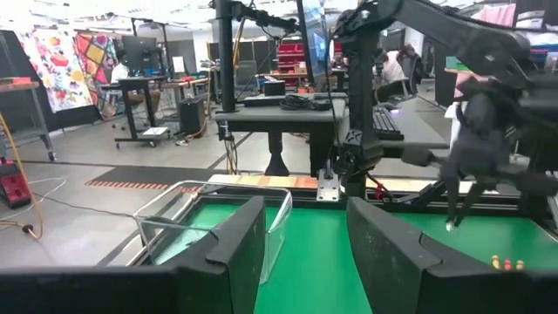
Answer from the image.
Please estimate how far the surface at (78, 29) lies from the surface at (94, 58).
50 cm.
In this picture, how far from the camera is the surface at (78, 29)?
478 cm.
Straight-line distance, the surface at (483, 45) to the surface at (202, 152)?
358 cm.
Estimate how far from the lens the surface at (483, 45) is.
38 cm.
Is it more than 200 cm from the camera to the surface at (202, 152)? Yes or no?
Yes.
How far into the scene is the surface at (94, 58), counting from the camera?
500 cm.
